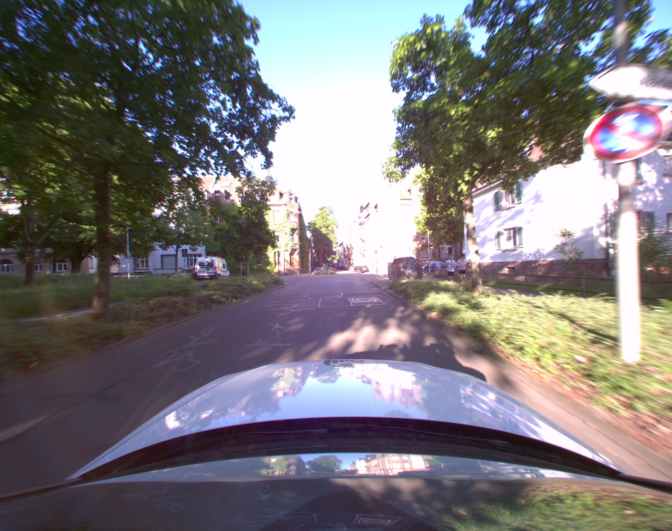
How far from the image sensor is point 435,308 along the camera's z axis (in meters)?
7.17

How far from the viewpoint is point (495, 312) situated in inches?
202

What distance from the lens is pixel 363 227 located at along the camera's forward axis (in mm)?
62474

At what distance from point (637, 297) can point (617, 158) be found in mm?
6492

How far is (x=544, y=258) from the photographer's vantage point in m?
14.4

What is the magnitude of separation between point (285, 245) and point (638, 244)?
37.5 meters

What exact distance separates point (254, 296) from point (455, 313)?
33.4 feet

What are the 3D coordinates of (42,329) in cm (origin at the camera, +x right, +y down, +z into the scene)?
(-518, 113, 436)

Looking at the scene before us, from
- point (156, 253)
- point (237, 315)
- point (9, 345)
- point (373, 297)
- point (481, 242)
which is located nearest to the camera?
point (9, 345)

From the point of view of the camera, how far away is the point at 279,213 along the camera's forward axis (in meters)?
40.8

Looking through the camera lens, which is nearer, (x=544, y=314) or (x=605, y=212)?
(x=544, y=314)

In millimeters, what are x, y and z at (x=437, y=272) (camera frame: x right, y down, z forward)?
(7980, 661, 20777)

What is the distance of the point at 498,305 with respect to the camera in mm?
5281

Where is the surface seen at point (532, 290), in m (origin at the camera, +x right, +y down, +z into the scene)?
(7.77, 1.06, 10.20)

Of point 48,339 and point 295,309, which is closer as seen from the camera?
point 48,339

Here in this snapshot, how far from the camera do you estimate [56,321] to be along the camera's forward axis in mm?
4725

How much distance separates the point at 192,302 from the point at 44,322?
382 centimetres

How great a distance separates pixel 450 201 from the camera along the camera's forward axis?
32.8ft

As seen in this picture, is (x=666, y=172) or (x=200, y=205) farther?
(x=666, y=172)

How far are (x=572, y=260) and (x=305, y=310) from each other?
45.1 ft

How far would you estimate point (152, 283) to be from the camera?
15179mm

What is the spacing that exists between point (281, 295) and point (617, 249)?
1393cm

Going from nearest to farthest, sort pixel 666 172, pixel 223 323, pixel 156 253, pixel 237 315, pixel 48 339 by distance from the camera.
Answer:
pixel 48 339 < pixel 223 323 < pixel 237 315 < pixel 666 172 < pixel 156 253
